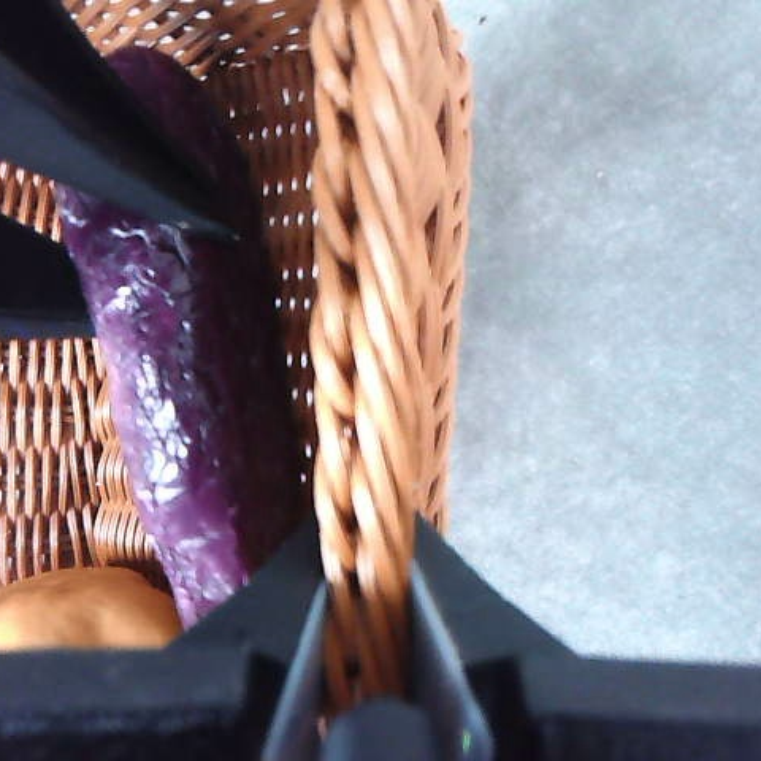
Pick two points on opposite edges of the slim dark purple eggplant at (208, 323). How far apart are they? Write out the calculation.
Actual span ≈ 4.0 cm
Opposite edges: (103, 352), (271, 306)
Span in the image = √((271 - 103)² + (352 - 306)²) = 174 px
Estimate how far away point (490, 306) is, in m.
0.31
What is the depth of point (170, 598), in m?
0.20
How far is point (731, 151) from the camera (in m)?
0.28
